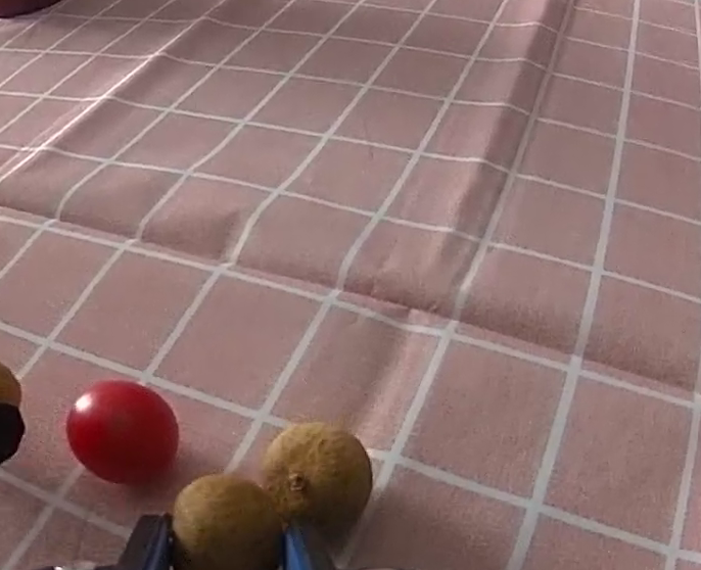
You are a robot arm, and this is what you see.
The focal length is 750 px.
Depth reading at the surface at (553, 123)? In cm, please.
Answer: Depth: 31.9 cm.
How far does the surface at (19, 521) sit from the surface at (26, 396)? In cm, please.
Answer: Approximately 4.4 cm.
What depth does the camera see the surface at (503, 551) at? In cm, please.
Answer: 17.6 cm.
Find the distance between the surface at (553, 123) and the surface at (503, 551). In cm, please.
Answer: That's roughly 20.2 cm.
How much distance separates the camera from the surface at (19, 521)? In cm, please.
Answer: 18.2 cm or so.
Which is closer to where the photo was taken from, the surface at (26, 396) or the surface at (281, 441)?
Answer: It's the surface at (281, 441).
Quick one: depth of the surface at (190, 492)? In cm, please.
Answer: Depth: 14.1 cm.
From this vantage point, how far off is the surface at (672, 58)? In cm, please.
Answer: Approximately 37.1 cm.
